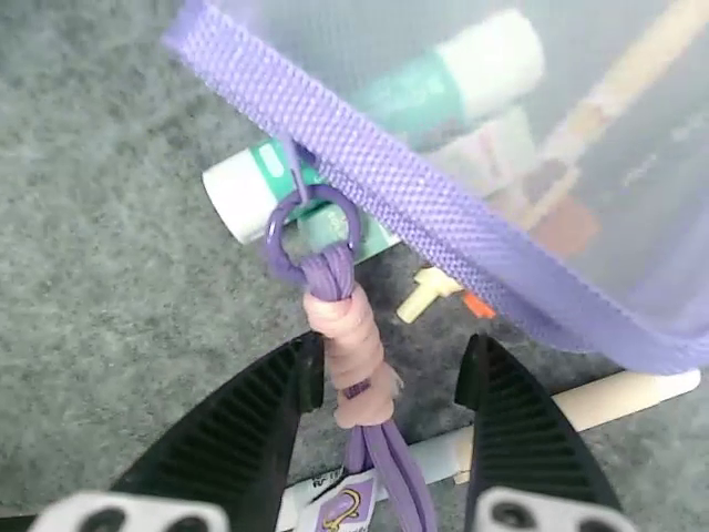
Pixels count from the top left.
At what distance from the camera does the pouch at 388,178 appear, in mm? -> 89 mm.
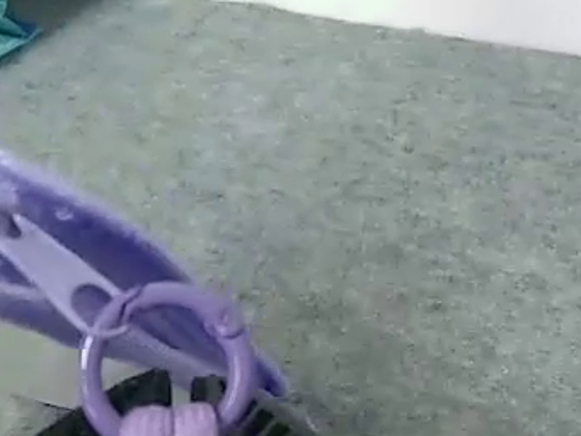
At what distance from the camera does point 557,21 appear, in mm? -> 433 mm.
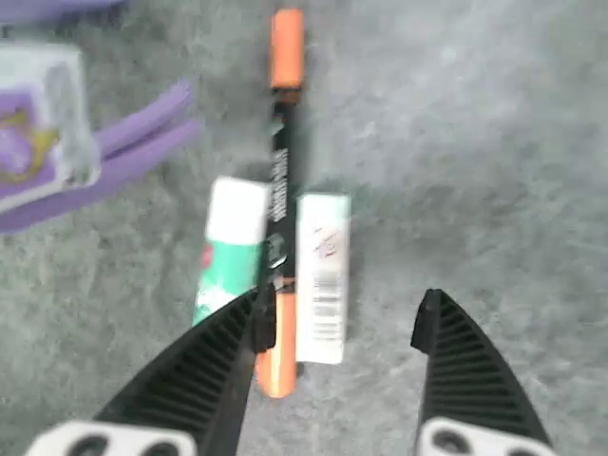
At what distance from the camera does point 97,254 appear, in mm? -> 174 mm.
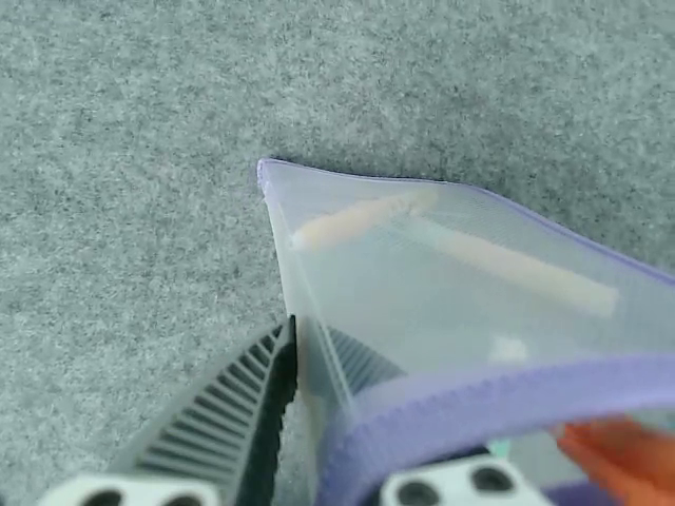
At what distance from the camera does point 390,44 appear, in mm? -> 282 mm.
